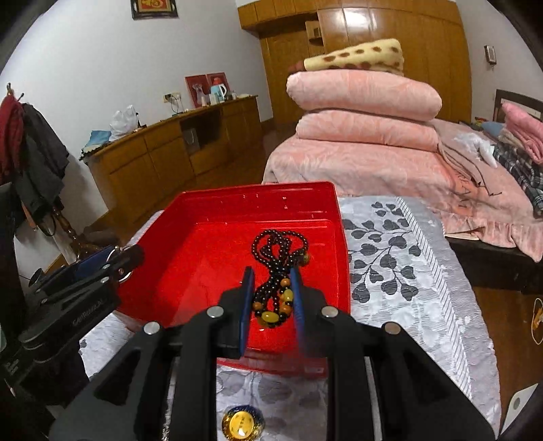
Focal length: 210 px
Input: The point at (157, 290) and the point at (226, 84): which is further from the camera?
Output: The point at (226, 84).
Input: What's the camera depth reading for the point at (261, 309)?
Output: 0.11 m.
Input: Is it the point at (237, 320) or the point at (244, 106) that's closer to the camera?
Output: The point at (237, 320).
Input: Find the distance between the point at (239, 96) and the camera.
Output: 2.27 m.
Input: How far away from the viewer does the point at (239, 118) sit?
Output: 2.24 m.
